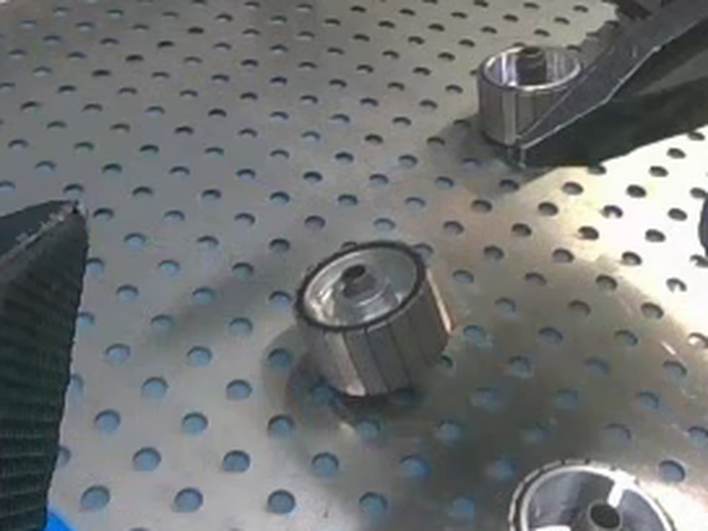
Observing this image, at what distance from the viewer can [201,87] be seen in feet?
1.155

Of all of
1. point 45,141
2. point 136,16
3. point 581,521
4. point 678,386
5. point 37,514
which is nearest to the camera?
point 37,514

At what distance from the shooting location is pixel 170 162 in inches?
12.61

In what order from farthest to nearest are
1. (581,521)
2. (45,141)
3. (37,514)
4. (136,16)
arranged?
1. (136,16)
2. (45,141)
3. (581,521)
4. (37,514)

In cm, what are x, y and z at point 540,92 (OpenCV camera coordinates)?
(5.9, -5.6, 32.8)

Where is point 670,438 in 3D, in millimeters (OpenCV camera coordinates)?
(78, 42, 265)

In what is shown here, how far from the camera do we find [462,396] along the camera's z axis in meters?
0.267

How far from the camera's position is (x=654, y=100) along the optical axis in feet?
0.666

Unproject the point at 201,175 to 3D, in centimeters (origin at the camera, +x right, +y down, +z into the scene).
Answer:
(-4.8, -2.8, 31.8)

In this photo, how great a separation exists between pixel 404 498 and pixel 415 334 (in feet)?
0.124

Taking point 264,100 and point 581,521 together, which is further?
point 264,100

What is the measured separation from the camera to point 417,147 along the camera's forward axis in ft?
1.116

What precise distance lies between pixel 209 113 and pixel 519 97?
0.103 metres

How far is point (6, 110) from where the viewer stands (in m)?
0.332

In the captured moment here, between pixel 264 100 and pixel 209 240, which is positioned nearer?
pixel 209 240

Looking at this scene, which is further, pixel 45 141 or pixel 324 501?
pixel 45 141

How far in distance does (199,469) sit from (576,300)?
11.9 cm

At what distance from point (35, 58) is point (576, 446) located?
22.7 cm

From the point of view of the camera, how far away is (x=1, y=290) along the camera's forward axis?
80 mm

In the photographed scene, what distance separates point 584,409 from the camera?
268mm

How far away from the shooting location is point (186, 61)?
36.3 cm

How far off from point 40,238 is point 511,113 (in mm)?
260
